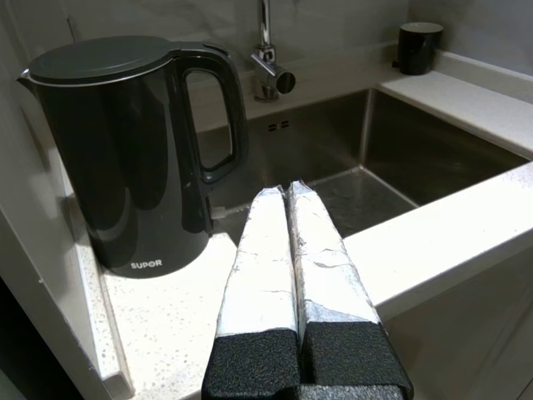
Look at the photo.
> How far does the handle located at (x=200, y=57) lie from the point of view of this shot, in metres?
0.343 metres.
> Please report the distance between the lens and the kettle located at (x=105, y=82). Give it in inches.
11.7 inches.
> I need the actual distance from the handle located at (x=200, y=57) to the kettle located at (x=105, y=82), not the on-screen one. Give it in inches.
3.5 inches.
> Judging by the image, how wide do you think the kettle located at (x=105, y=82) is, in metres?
0.180 metres.
